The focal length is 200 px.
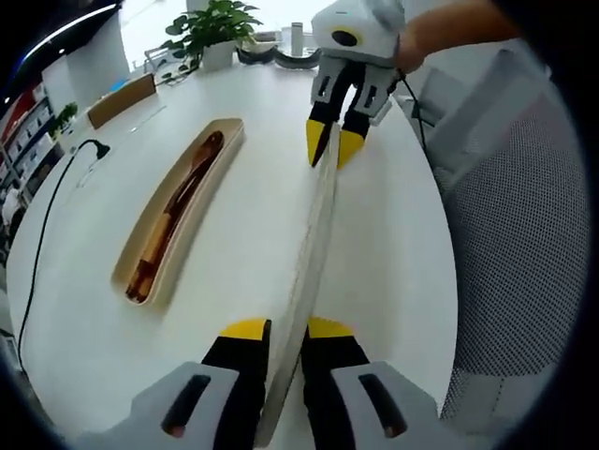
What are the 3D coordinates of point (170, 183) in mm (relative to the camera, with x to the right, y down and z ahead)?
(-123, -44, 169)

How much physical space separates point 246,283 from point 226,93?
43.3 cm

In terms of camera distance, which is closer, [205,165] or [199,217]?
[199,217]

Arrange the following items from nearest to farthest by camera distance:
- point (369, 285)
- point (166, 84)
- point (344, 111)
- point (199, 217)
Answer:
point (369, 285), point (199, 217), point (344, 111), point (166, 84)

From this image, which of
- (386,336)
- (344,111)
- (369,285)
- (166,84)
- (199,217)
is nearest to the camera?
(386,336)

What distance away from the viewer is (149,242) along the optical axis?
0.434 feet

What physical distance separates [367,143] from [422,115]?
1414mm

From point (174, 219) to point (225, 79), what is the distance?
1.823 feet

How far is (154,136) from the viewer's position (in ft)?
0.864

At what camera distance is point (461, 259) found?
0.163 m

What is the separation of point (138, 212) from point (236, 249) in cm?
13.1

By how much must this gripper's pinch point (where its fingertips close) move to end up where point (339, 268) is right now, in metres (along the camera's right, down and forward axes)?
(0.036, -0.020, 0.018)

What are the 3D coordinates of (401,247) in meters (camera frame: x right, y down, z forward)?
(0.093, 0.018, 0.152)

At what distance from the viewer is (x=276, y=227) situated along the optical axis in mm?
161

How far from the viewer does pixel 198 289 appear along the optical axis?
5.10 inches

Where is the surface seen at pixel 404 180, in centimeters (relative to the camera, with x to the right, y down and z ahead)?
(13.0, -5.4, 20.1)

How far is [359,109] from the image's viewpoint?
0.504 feet

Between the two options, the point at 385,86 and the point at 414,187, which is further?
the point at 414,187

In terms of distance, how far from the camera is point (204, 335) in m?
0.112

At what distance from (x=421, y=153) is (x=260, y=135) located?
23.9 cm

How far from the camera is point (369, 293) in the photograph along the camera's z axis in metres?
0.131

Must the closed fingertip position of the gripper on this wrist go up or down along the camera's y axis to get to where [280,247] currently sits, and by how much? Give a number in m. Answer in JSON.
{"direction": "up", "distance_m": 0.035}

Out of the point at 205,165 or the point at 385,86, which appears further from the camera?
the point at 205,165

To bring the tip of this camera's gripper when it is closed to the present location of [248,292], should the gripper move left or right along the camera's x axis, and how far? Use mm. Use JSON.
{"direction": "left", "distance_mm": 29}

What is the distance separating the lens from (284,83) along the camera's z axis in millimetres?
394

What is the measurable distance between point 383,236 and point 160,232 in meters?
0.187

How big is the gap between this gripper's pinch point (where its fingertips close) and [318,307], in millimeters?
20
